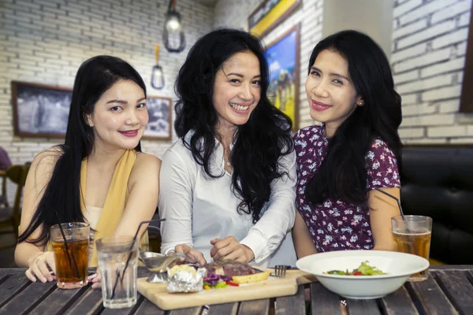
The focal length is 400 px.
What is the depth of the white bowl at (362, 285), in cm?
97.7
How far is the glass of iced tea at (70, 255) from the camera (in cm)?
102.3
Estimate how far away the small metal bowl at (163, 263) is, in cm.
109.2
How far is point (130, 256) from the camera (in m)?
0.896
